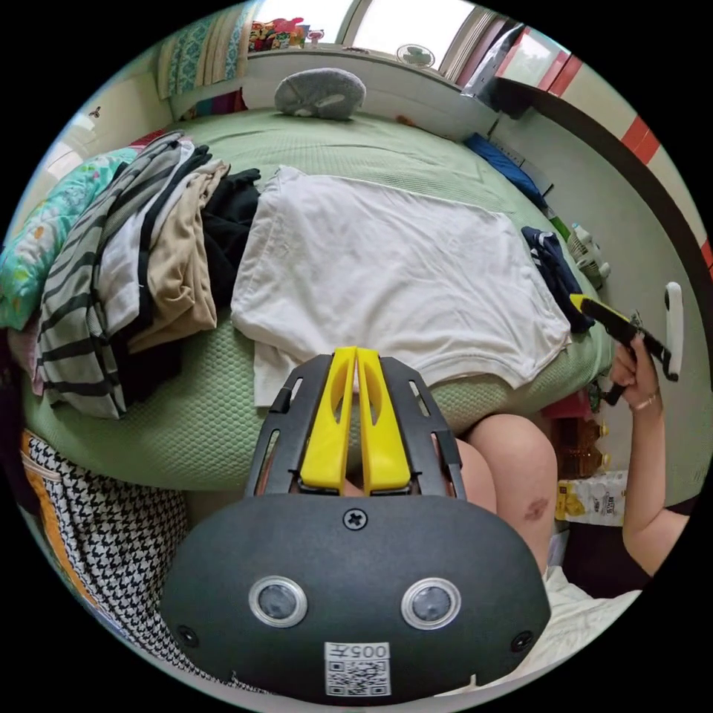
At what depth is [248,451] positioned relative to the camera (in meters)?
0.164

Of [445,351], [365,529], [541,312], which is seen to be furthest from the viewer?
[541,312]

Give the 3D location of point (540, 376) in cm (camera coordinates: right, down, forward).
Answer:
(28.7, 2.5, 25.6)

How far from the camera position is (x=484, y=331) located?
0.238 meters

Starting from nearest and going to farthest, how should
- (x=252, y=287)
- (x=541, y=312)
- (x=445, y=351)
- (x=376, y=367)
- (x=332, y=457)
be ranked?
(x=332, y=457) < (x=376, y=367) < (x=252, y=287) < (x=445, y=351) < (x=541, y=312)

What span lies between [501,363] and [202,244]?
0.354 metres

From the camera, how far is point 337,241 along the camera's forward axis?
8.55 inches

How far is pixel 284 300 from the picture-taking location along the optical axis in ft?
0.594

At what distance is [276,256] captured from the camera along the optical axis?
0.180 m

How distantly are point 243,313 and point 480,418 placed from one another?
0.941 feet

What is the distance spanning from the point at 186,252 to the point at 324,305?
5.23 inches

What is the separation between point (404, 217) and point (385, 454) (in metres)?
0.329

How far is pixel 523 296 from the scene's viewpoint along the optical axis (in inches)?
11.28

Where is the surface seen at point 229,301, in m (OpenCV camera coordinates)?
(-0.130, -0.060, 0.179)

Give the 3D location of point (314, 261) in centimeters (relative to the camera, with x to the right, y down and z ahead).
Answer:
(-4.7, -10.3, 20.0)

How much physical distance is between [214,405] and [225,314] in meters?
0.089

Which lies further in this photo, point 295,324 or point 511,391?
point 511,391

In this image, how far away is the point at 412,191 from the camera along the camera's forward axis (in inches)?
12.04

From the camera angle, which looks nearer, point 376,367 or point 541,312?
point 376,367

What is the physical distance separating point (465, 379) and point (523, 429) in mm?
95

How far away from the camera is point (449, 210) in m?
0.317

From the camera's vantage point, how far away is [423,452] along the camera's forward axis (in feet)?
0.227

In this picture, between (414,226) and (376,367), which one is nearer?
(376,367)
